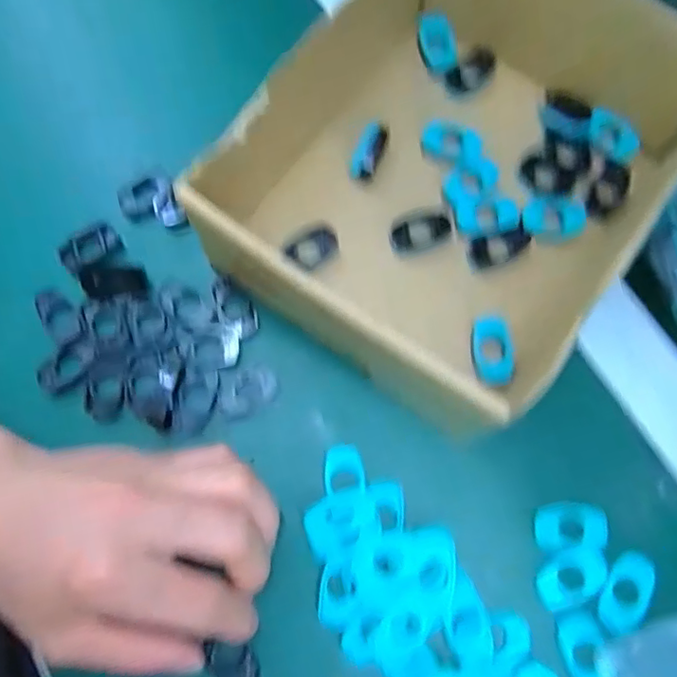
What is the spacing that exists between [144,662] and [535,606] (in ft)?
0.562

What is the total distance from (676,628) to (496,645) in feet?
0.263

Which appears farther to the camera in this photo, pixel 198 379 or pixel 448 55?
pixel 448 55

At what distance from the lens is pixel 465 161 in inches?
12.35

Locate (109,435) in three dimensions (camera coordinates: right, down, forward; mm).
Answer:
(-111, 47, 272)

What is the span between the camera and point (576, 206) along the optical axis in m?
0.304

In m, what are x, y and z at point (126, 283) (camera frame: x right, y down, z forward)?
(-0.111, -0.029, 0.298)

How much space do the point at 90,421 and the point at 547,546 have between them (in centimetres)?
22.6

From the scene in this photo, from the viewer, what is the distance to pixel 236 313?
0.291 metres

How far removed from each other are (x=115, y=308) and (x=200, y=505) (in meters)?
0.124

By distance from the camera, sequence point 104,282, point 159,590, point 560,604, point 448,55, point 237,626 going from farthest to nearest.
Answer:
point 448,55
point 104,282
point 560,604
point 237,626
point 159,590

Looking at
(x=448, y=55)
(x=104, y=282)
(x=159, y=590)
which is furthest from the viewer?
(x=448, y=55)

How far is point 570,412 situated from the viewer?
281 millimetres

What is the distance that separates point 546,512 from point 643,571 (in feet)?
0.161

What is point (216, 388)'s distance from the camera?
0.280 metres

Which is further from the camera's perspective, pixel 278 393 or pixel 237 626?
pixel 278 393

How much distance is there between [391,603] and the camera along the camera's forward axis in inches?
9.48

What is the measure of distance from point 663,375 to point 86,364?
293mm

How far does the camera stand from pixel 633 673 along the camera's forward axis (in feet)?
0.803

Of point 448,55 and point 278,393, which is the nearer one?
point 278,393

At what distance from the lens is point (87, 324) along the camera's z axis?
290 mm

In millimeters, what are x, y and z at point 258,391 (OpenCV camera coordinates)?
(-40, 26, 281)

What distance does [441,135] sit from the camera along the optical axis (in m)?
0.319
